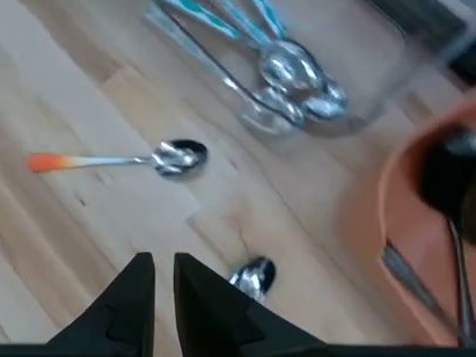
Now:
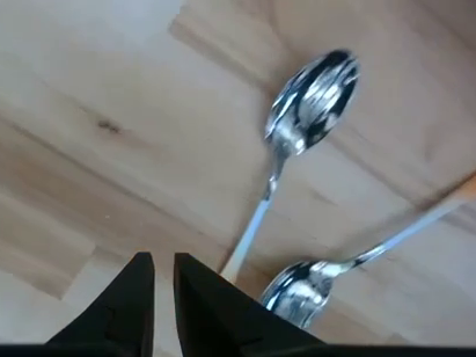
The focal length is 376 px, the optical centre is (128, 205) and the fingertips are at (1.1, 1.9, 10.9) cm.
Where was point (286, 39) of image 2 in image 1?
[244, 242]
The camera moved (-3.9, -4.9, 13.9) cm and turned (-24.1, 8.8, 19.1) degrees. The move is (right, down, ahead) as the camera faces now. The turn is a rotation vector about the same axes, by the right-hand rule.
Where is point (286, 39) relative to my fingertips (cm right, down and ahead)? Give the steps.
Same point in image 1: (244, 242)
Lens distortion: small
Corrected for the turn = (244, 242) rotated by (24.1, -8.8, -19.1) degrees = (168, 51)
Disparity in x = 168 - 286 = -118 px
Pixels from centre = 168 - 128 = 40 px
Depth = (focal length * move right - pixels from centre * move ahead) / disparity = (376 * (-3.9) - 40 * 13.9) / (-118) = (-1466.4 - 556) / (-118) = -2022.4 / (-118) = 17.1 cm
Right of the camera = (x - centre x) * depth / focal length = (286 - 128) * 17.1 / 376 = 7.2 cm
Down from the camera = (y - centre y) * depth / focal length = (39 - 205) * 17.1 / 376 = -7.5 cm
Offset = (right, down, depth) - fingertips = (7.2, -7.5, 17.1) - (1.1, 1.9, 10.9) = (6.1, -9.4, 6.2) cm
Between the fingers? no
